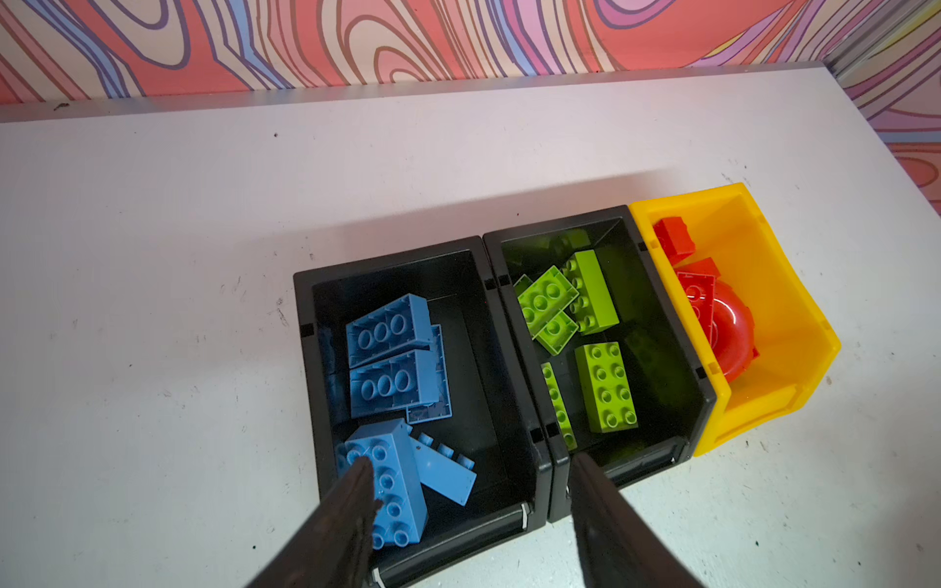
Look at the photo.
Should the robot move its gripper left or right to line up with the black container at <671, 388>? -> right
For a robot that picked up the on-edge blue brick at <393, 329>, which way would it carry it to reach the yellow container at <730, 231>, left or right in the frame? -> right
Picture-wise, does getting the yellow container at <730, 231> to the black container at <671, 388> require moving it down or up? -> down
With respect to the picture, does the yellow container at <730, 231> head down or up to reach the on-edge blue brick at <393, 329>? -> down
